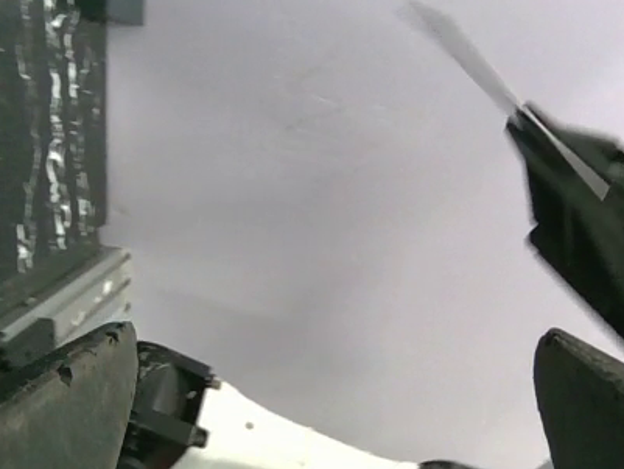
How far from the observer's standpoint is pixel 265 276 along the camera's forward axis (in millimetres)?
749

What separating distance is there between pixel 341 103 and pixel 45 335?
1.174 ft

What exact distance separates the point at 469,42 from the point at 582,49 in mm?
110

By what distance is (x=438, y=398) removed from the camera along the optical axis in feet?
2.524

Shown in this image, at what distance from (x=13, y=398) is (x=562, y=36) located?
66.5 cm

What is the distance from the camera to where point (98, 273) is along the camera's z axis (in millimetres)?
683

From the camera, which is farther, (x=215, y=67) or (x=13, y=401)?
(x=215, y=67)

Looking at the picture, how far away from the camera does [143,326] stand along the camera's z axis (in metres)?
0.776

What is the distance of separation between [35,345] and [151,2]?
13.92 inches

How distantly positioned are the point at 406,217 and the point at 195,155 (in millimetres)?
233

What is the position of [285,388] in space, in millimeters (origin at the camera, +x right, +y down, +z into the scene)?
(-30, 180, 783)

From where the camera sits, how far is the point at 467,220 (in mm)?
714

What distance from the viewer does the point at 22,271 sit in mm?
522

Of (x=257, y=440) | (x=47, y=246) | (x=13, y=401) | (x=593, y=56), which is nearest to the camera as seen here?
(x=13, y=401)

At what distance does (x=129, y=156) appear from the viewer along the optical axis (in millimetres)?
719

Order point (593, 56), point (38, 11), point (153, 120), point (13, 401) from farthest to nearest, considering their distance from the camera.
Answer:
point (153, 120), point (593, 56), point (38, 11), point (13, 401)

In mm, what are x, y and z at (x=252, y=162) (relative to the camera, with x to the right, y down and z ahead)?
(-61, -75, 717)

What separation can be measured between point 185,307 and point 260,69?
0.903ft

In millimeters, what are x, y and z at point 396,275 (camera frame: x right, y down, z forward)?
(93, 45, 736)

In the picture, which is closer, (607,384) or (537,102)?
(607,384)

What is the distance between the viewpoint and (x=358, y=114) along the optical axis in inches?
27.49

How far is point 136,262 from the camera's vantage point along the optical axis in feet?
2.477

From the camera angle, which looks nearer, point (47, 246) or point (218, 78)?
point (47, 246)
